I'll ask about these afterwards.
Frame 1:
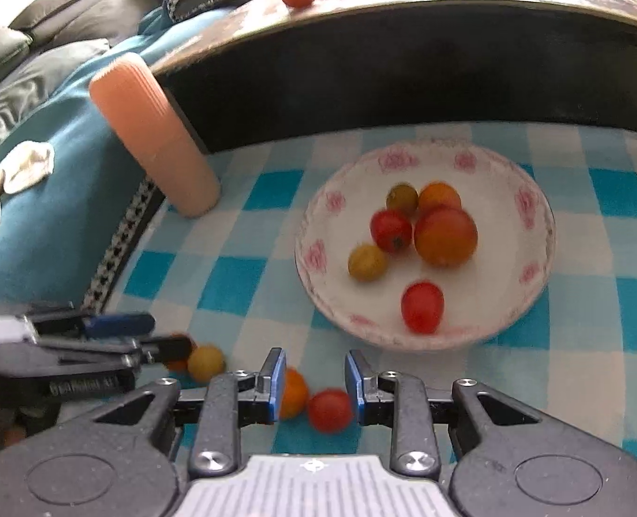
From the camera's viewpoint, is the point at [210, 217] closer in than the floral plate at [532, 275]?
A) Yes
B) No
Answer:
B
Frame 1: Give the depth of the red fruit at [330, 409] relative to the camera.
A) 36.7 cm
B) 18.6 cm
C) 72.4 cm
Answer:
B
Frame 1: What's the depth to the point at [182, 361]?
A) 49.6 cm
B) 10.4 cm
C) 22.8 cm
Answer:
C
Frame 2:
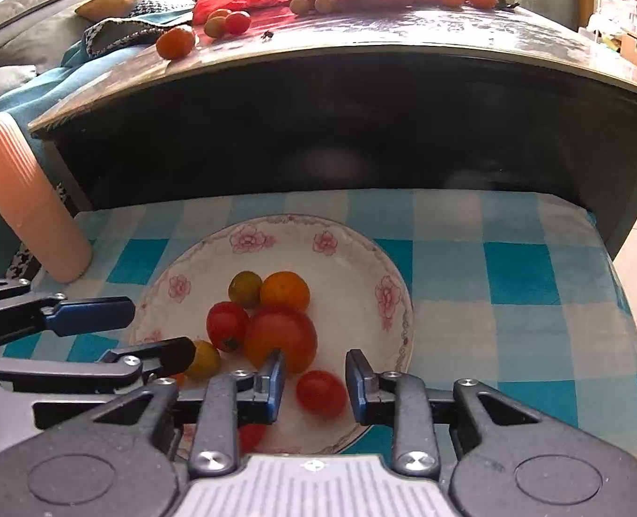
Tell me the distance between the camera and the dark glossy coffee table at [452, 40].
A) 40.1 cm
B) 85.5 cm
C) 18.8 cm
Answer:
C
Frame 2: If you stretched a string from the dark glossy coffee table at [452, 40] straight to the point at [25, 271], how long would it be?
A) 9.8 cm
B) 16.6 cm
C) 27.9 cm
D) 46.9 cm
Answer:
D
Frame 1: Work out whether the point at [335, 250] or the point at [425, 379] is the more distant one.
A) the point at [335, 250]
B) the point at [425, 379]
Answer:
A
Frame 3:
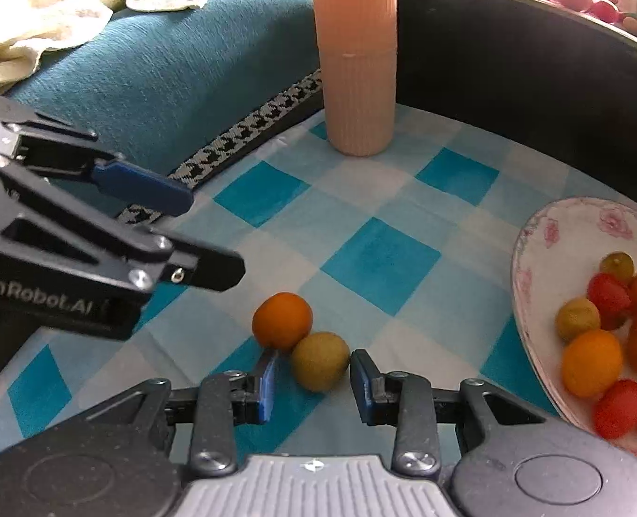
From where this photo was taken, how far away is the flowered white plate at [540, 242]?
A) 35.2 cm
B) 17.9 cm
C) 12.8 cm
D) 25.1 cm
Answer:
B
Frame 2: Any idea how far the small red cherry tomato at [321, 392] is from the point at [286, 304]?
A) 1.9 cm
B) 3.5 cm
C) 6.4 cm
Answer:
C
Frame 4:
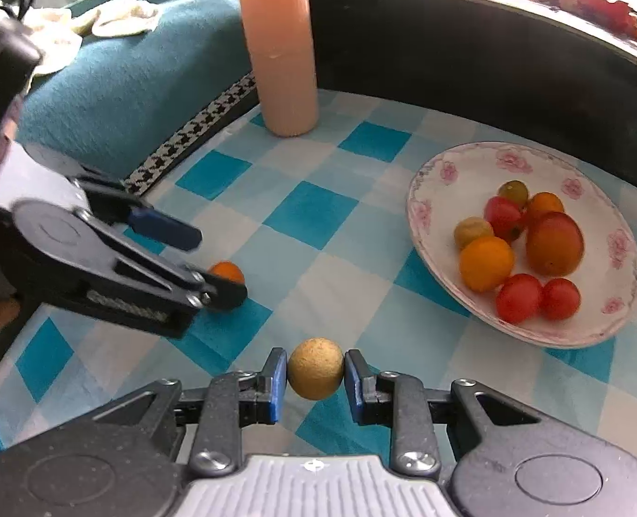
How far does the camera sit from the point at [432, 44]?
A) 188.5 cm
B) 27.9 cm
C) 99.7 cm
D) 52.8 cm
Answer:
B
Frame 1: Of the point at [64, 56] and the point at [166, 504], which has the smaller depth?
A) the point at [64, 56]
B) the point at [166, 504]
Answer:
B
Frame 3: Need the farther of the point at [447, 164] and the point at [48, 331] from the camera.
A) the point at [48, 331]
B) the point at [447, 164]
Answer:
B
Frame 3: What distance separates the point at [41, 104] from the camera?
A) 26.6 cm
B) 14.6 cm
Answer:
B
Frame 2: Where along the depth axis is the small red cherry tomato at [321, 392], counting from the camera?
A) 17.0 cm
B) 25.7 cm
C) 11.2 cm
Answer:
A
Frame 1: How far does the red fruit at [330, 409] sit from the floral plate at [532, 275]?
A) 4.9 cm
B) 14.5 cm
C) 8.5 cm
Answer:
B
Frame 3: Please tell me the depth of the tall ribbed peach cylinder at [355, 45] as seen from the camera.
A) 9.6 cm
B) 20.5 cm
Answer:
B
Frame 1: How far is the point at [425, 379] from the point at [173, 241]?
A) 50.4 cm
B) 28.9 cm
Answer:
B
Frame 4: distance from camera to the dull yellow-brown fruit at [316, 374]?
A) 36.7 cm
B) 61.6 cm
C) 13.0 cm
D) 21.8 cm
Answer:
C
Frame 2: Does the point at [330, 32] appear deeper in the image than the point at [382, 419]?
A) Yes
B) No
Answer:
A
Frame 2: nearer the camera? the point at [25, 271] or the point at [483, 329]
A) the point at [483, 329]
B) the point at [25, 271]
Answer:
A
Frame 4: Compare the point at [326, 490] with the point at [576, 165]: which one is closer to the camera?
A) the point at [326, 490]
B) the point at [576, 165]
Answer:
A
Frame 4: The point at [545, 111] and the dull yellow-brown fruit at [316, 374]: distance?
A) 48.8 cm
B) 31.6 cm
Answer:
B
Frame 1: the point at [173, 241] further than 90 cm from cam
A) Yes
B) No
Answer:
B
